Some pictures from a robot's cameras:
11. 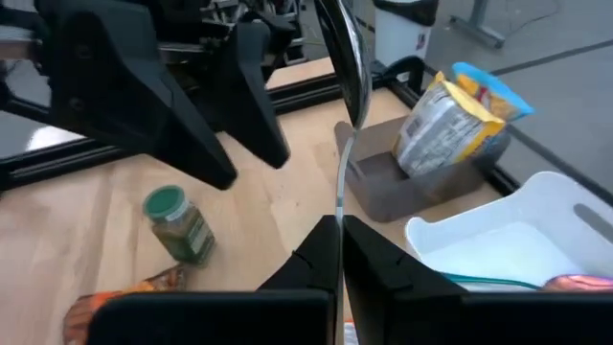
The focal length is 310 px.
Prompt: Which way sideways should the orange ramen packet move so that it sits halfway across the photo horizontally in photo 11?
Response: Right

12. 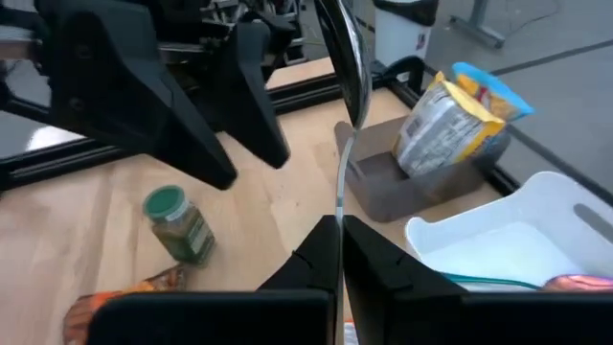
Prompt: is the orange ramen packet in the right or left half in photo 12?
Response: Left

